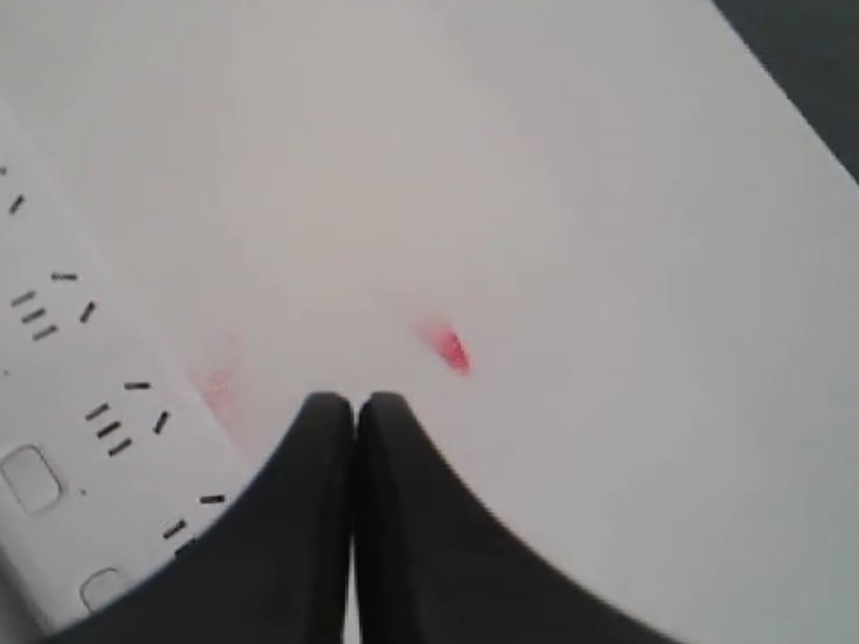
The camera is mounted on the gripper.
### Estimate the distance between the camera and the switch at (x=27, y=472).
0.254 m.

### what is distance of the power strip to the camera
0.262 m.

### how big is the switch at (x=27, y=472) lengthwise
0.018 m.

